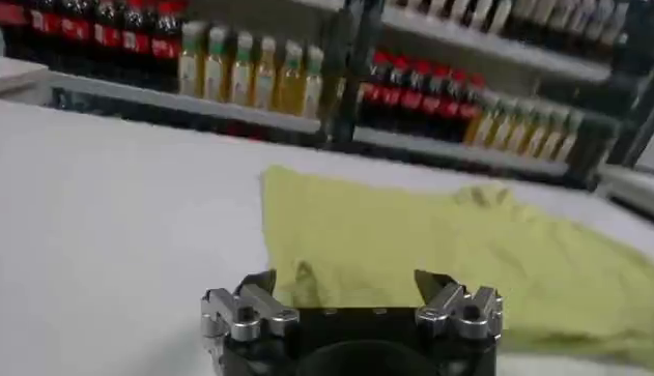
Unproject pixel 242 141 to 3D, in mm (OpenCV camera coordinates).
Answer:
(-138, -75, 556)

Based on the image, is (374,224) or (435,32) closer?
(374,224)

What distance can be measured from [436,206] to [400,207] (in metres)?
0.068

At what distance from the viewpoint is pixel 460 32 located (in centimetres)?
104.3

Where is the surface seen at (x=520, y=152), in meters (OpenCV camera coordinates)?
(0.720, -0.130, 1.265)

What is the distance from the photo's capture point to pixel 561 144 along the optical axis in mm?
1278

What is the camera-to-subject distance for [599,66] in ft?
3.935

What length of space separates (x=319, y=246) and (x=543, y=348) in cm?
20.3

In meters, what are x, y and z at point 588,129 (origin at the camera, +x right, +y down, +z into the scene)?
(0.961, -0.213, 1.250)

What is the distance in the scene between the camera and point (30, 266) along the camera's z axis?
0.746ft

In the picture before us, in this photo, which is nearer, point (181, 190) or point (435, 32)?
point (181, 190)

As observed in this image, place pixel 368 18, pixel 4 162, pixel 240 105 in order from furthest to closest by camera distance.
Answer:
pixel 240 105, pixel 368 18, pixel 4 162

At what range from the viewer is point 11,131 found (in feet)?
1.323

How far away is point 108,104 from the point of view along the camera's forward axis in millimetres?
1126

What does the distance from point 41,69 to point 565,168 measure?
161.4 cm

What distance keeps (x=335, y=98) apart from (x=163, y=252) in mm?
803

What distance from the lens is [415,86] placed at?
1.115 metres

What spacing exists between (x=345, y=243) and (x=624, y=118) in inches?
51.44

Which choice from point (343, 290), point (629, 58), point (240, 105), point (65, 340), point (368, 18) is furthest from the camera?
point (629, 58)

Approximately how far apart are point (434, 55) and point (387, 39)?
220 millimetres

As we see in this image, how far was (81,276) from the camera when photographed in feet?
0.754

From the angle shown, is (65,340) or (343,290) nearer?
(65,340)

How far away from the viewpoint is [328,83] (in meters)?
1.050
